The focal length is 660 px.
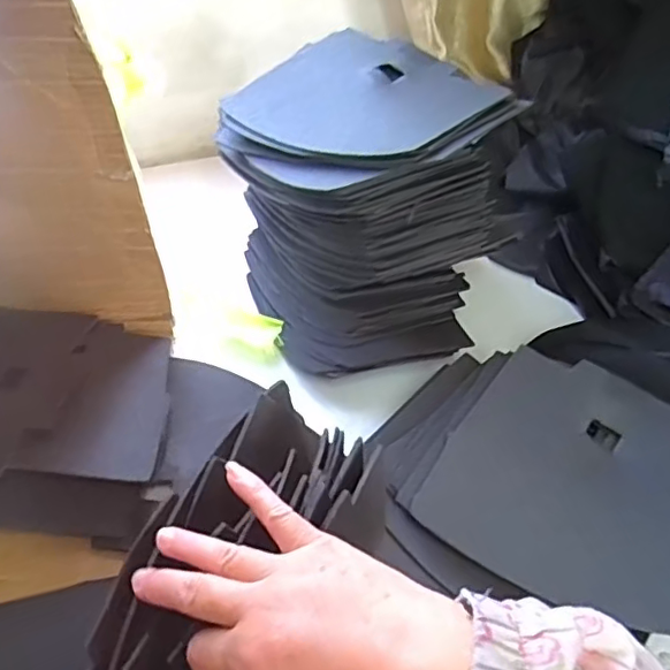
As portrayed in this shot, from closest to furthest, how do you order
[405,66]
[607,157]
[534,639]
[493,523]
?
[534,639], [493,523], [405,66], [607,157]

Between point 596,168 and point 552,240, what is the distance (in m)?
0.095

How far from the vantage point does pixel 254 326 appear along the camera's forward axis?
0.715 metres

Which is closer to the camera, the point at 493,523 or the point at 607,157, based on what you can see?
the point at 493,523

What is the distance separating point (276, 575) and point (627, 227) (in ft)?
1.901

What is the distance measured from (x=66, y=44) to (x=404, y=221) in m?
0.306

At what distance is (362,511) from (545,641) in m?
0.280

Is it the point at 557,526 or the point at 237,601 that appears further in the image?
the point at 557,526

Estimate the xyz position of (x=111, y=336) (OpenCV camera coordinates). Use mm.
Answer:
(-228, 2, 659)

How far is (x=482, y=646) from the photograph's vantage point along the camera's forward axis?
0.885 feet

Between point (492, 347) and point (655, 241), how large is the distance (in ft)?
0.729

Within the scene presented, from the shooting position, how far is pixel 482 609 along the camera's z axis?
11.17 inches

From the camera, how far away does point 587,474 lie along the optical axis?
546mm

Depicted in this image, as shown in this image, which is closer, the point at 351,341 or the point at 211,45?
the point at 351,341

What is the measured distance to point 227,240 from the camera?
0.816m

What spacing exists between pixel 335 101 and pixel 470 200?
0.159 meters

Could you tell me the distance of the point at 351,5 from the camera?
0.907m

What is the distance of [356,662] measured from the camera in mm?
275

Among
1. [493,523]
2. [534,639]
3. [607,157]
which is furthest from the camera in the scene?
[607,157]

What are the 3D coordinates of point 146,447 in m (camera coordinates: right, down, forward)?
(-0.166, 0.099, 0.575)

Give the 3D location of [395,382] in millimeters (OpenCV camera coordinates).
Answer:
(60, 47, 663)

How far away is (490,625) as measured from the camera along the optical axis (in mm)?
277

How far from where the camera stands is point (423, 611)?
290mm
